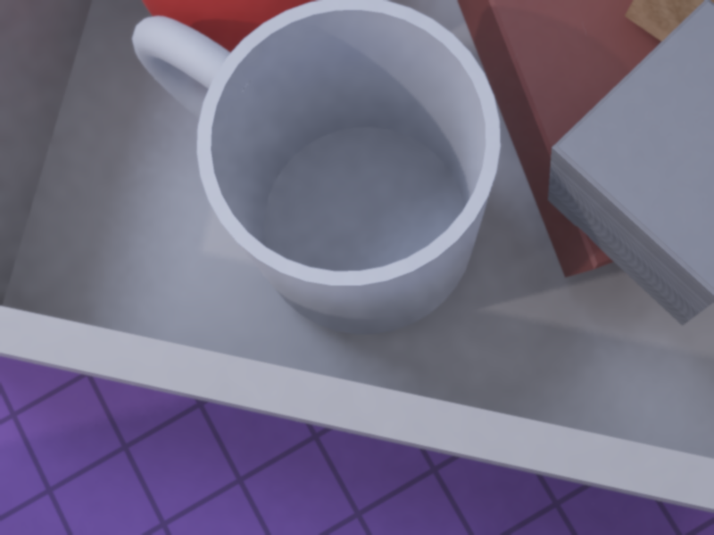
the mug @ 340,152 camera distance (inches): 10.7
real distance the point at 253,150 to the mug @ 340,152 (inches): 1.6
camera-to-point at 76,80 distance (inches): 11.3
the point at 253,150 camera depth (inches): 9.4
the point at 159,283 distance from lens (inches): 10.7
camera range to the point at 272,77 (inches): 8.7
